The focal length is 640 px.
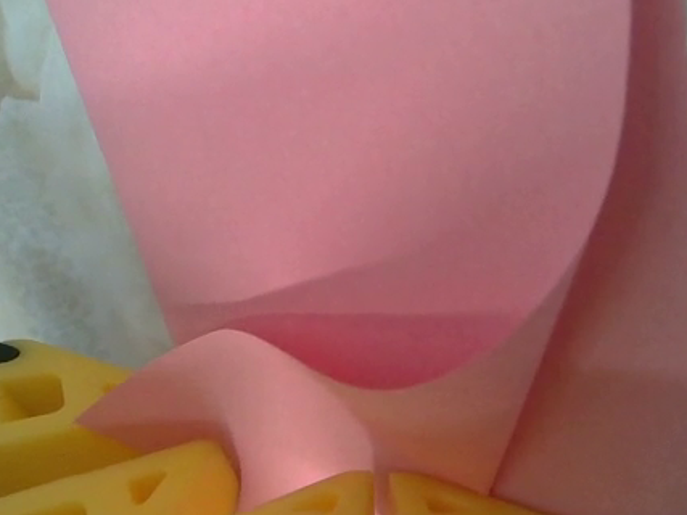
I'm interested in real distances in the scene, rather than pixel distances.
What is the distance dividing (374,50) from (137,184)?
5.9cm

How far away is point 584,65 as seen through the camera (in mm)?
55

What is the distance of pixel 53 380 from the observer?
0.112 meters

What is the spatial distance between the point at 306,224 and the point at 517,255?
31 mm

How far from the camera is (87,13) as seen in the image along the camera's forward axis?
10.6 centimetres

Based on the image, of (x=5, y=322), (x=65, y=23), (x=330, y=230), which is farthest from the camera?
(x=5, y=322)

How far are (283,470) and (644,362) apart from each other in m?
0.066

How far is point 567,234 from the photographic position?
0.061m

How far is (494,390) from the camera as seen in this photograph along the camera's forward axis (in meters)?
0.072

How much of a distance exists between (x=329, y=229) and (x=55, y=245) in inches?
3.46

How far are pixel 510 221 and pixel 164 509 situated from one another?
0.065 meters

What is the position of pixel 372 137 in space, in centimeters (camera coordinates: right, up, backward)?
(0.3, 1.4, -7.4)

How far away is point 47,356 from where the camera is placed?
0.386 feet

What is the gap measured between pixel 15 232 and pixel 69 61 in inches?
2.42

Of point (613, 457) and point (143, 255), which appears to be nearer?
point (613, 457)

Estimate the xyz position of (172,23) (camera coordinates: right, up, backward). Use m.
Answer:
(-0.024, 0.033, -0.092)

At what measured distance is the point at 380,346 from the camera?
0.274 feet

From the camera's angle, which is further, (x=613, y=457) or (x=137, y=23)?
(x=137, y=23)

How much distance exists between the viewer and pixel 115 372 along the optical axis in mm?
118

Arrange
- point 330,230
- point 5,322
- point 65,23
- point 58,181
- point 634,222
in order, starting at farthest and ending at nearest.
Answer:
point 5,322, point 58,181, point 65,23, point 330,230, point 634,222

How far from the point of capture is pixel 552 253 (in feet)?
0.205

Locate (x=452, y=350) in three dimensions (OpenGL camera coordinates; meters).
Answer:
(0.013, -0.011, -0.075)
